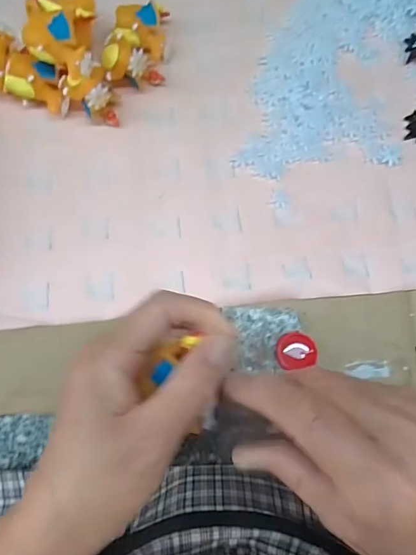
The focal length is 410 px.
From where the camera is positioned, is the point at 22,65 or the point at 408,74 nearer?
the point at 22,65

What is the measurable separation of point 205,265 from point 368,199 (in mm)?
133

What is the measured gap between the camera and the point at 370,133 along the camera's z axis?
32.3 cm

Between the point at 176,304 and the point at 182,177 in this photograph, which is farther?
the point at 182,177

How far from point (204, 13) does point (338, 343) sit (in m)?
0.288

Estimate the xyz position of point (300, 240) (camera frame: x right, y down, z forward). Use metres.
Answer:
(0.066, -0.026, 0.298)

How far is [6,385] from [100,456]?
5.35 inches

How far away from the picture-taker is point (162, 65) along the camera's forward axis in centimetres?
33.0

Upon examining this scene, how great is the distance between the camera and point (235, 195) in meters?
0.307

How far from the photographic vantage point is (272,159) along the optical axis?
1.018 ft

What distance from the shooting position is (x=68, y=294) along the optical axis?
282 mm

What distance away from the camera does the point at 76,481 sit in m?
0.166

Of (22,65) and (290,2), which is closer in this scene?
(22,65)

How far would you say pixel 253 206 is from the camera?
0.999 ft

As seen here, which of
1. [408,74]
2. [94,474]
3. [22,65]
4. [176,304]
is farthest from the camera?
[408,74]

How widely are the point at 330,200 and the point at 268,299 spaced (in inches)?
3.57

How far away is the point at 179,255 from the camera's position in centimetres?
29.4

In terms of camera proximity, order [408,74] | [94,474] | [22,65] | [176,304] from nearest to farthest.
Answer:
1. [94,474]
2. [176,304]
3. [22,65]
4. [408,74]

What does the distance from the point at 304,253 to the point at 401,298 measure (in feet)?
0.249

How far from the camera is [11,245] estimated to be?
0.290 m

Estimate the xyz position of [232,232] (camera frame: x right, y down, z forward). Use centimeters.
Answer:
(1.8, -3.2, 29.9)

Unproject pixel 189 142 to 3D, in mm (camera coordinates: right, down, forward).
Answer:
(-14, -103, 317)
